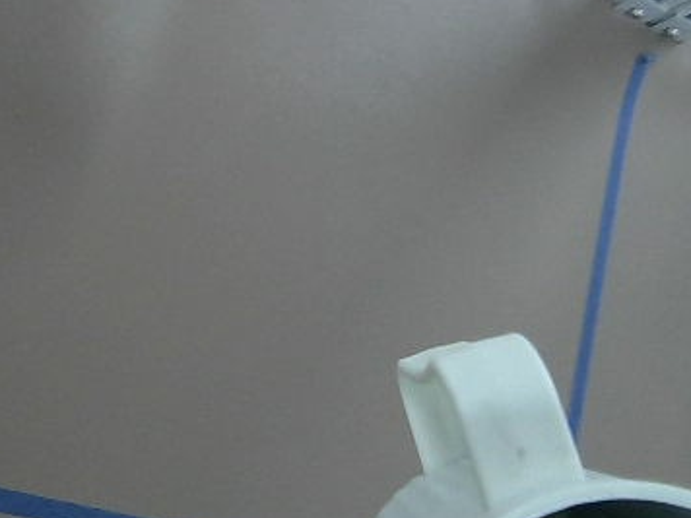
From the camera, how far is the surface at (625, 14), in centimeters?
Looks like 59.2 centimeters.
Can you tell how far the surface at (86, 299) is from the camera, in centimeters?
The surface at (86, 299) sits about 42.1 centimeters away.
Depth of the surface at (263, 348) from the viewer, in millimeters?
Maybe 457 millimeters.
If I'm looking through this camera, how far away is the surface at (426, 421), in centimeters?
Roughly 20.5 centimeters from the viewpoint.
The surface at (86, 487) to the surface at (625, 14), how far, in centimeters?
It comes to 44.0 centimeters.
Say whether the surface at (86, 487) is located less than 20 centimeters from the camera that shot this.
Nope
